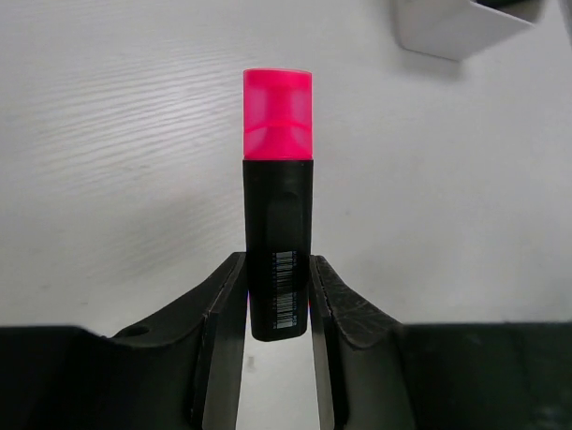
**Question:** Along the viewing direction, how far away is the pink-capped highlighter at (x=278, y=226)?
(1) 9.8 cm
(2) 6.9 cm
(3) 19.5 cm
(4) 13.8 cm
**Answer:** (4) 13.8 cm

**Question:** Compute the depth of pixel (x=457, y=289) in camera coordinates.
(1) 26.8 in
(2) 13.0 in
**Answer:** (2) 13.0 in

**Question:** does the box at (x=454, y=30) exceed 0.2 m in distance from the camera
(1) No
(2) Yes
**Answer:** (2) Yes

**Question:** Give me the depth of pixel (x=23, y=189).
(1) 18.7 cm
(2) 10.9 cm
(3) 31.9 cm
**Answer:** (1) 18.7 cm

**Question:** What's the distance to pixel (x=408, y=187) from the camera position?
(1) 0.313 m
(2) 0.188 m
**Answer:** (1) 0.313 m

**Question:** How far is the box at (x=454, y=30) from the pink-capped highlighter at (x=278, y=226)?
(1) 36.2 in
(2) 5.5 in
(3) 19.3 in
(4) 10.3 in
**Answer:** (4) 10.3 in

